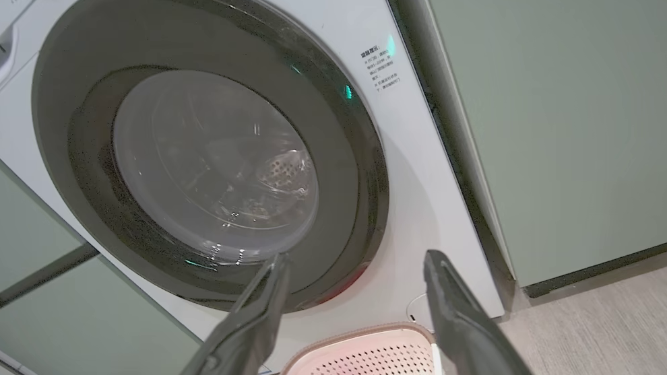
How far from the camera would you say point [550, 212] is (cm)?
46.5 cm

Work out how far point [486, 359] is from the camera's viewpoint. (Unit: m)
0.064 m

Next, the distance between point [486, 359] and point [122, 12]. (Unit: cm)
45.6 cm

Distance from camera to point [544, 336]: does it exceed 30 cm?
Yes

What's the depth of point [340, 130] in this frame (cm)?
39.3 cm

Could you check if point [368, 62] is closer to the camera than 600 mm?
Yes

